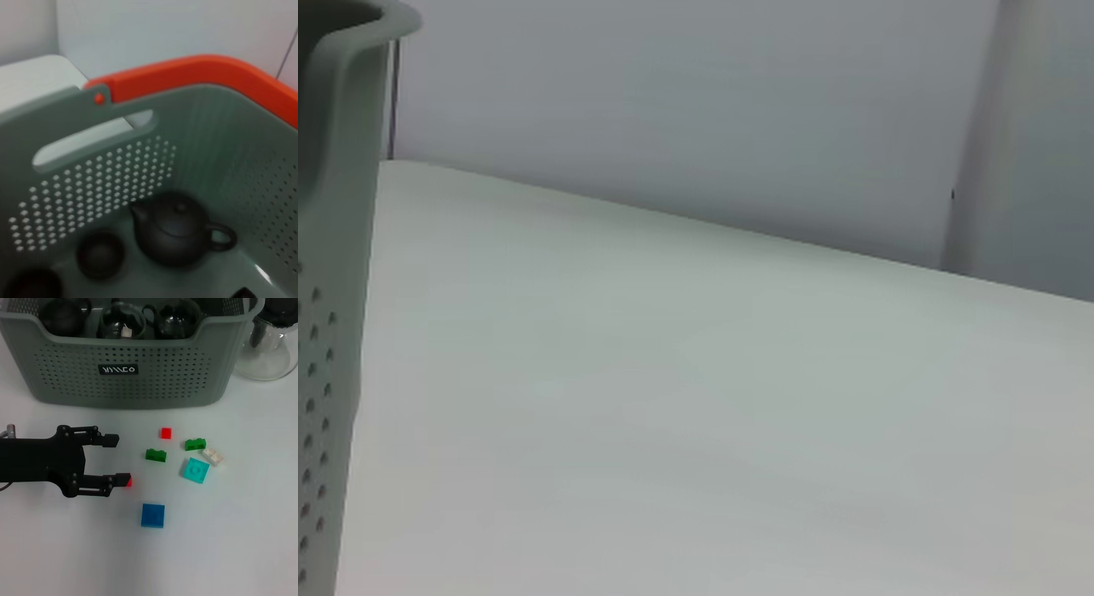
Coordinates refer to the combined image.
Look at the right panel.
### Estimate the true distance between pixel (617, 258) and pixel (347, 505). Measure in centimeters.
32.6 centimeters

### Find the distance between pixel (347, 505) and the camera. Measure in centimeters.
45.2 centimeters

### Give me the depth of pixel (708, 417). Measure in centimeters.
56.7 centimeters

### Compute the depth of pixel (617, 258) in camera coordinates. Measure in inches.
29.6 inches

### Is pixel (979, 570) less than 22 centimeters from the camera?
Nope

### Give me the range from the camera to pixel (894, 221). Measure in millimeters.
861 millimeters

